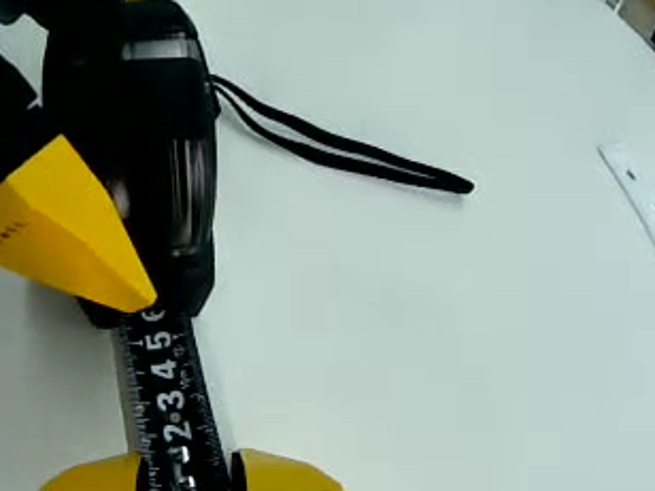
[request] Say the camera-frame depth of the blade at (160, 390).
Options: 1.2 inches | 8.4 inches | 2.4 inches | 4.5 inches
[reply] 4.5 inches
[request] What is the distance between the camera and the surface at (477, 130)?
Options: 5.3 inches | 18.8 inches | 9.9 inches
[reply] 9.9 inches
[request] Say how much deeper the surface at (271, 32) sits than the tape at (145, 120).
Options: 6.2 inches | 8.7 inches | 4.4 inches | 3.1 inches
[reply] 6.2 inches
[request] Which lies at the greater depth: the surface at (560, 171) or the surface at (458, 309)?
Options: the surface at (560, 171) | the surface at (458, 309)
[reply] the surface at (560, 171)
